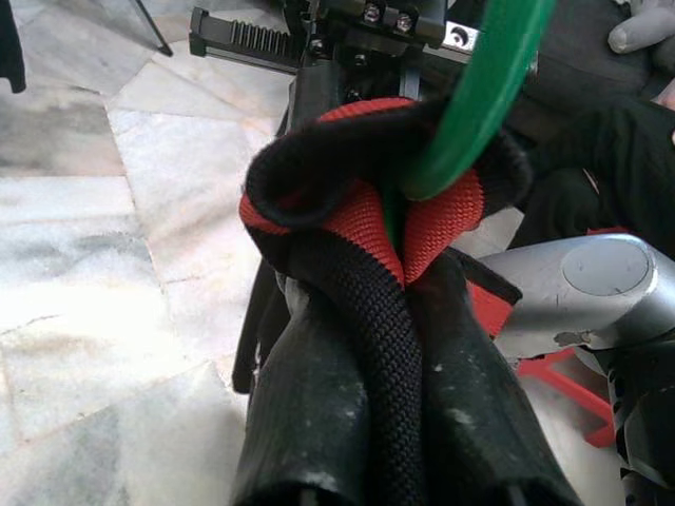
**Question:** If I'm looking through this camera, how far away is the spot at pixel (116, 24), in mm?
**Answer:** About 1255 millimeters.

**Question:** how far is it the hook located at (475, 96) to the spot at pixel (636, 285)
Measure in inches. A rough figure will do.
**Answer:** About 10 inches.

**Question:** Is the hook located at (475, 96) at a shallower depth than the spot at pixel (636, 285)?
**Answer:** Yes.

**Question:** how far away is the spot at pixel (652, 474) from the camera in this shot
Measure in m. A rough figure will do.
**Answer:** About 0.23 meters.

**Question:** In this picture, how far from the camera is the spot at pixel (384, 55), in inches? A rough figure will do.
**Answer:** About 5 inches.

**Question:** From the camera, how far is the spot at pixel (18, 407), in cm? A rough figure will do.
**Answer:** About 70 centimeters.

